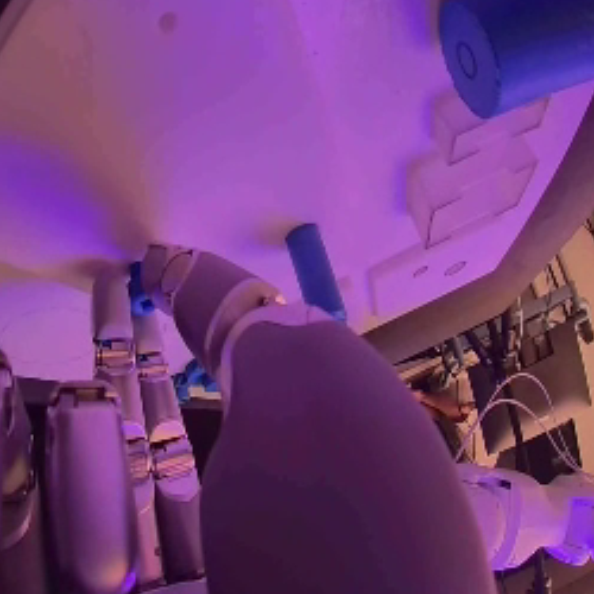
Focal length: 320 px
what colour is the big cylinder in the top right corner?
blue
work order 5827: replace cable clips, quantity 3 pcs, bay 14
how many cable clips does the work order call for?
it calls for 3 pcs of cable clips.
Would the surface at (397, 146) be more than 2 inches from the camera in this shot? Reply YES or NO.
YES
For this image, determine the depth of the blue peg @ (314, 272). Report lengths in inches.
5.4 inches, roughly.
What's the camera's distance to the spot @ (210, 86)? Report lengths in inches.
3.5 inches, roughly.
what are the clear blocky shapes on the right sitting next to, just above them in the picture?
a large cylinder
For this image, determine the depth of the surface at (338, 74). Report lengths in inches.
The depth is 4.1 inches.
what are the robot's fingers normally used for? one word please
gripping
